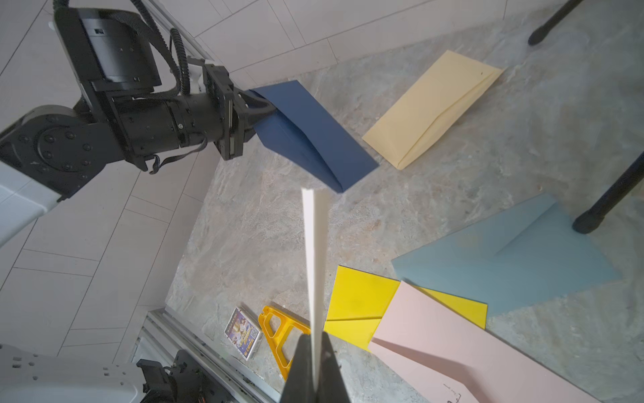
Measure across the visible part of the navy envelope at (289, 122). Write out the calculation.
Real size ≈ 22.2 cm
Opposite edges: (256, 88), (351, 185)
Size in pixels = √((351 − 256)² + (185 − 88)²) = 136 px
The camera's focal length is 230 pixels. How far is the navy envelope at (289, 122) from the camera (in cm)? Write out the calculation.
Distance from the camera = focal length × real size / size in pixels = 230 × 22.2 / 136 = 37.5 cm
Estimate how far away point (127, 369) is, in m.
0.398
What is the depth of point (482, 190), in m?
0.347
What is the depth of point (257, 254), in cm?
54.5
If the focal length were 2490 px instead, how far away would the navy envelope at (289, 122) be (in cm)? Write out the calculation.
Distance from the camera = focal length × real size / size in pixels = 2490 × 22.2 / 136 = 406.5 cm
